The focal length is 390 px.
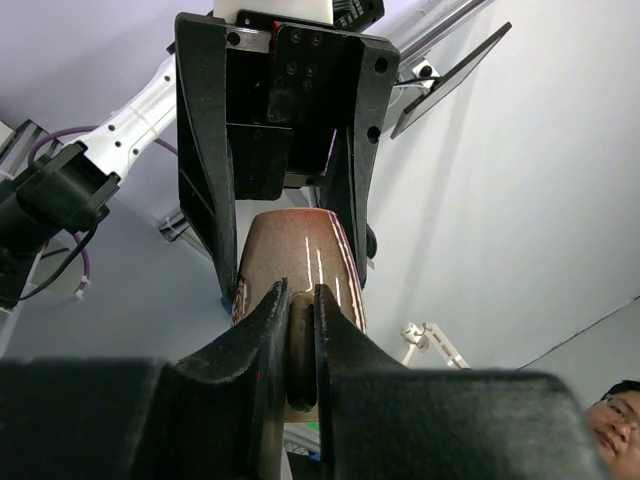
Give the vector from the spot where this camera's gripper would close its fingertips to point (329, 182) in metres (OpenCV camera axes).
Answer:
(0.012, -0.053, 0.079)

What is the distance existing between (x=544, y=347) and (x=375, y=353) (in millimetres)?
2238

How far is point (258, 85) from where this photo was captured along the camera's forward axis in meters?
0.200

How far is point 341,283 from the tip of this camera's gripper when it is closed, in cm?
2.1

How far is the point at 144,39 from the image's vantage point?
62.1cm

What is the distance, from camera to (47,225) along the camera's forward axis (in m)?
0.432

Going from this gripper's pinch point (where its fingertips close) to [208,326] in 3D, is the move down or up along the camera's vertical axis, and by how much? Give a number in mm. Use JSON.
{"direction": "down", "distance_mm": 142}

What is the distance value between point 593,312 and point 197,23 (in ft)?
7.357

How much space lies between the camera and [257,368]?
0.247ft

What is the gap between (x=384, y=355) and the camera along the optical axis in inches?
3.30

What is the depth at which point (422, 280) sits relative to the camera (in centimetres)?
134.0

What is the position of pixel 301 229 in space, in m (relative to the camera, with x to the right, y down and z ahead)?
(-0.007, -0.005, 0.165)

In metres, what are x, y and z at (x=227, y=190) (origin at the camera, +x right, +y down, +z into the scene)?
(-0.041, -0.024, 0.178)

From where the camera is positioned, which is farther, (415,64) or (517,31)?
(517,31)

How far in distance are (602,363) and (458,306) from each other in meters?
0.793

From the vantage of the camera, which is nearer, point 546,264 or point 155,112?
point 155,112

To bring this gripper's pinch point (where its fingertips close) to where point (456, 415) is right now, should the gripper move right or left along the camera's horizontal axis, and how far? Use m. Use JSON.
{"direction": "right", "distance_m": 0.017}

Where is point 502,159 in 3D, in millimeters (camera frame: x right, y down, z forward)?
(521, -236, 1104)

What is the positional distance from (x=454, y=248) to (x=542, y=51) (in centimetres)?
60.5

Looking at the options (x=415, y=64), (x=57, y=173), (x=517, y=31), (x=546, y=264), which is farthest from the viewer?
(x=546, y=264)

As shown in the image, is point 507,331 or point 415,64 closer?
point 415,64

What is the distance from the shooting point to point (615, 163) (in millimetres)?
1248

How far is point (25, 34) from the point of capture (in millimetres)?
573

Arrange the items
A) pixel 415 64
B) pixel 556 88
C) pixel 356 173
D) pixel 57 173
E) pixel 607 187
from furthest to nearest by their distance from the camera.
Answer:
1. pixel 607 187
2. pixel 556 88
3. pixel 415 64
4. pixel 57 173
5. pixel 356 173

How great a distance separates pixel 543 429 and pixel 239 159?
0.205 meters

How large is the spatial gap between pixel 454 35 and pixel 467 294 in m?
0.937

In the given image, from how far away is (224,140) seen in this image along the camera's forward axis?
0.581 ft
